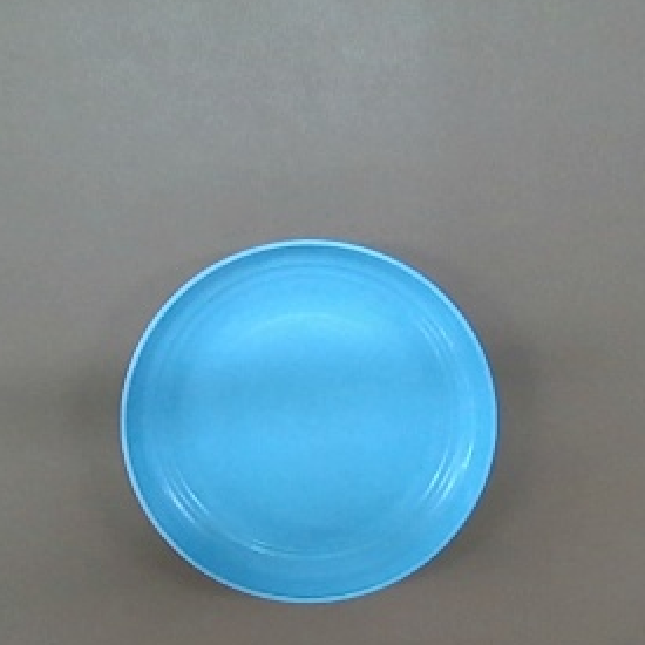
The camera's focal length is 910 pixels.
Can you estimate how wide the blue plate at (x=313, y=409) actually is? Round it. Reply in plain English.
For the blue plate at (x=313, y=409), the width is 19 cm.
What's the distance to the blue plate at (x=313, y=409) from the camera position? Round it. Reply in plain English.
From the lens, the blue plate at (x=313, y=409) is about 49 cm away.
